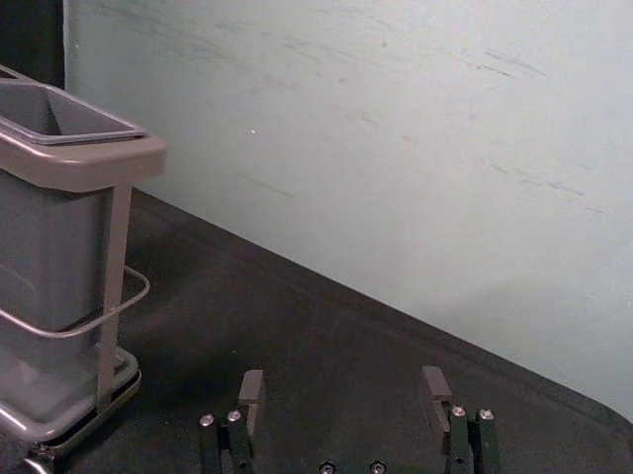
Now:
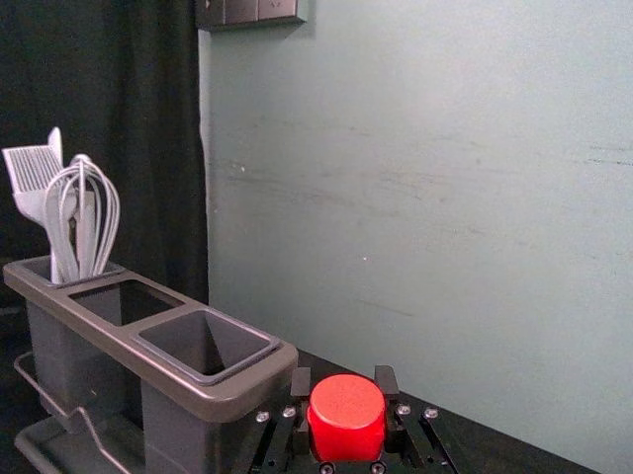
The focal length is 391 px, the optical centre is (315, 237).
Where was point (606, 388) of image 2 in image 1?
[442, 273]
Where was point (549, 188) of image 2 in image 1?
[442, 86]
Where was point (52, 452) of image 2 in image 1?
out of view
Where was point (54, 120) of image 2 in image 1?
out of view
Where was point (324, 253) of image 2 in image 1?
[210, 119]
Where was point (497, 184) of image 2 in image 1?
[397, 73]
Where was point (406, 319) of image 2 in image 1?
[285, 200]
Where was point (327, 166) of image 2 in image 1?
[225, 16]
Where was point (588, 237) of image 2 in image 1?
[462, 140]
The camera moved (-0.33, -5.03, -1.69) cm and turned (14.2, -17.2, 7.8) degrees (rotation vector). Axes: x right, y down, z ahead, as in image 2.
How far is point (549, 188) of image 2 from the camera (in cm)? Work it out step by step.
Match in image 1: (442, 86)
Lens distortion: small
Without the rotation = (442, 86) rotated by (-14.2, 17.2, -7.8) degrees = (557, 151)
Disparity in y = 151 - 188 = -37 px
Pixels from centre = 151 - 237 = -86 px
Depth = (focal length * move down - pixels from centre * move ahead) / disparity = (391 * (-5.03) - (-86) * (-1.69)) / (-37) = (-1966.73 - 145.34) / (-37) = -2112.07 / (-37) = 57.1 cm
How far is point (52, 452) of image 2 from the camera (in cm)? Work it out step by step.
Match in image 1: out of view, so can't triangulate
Estimated depth: about 31.3 cm
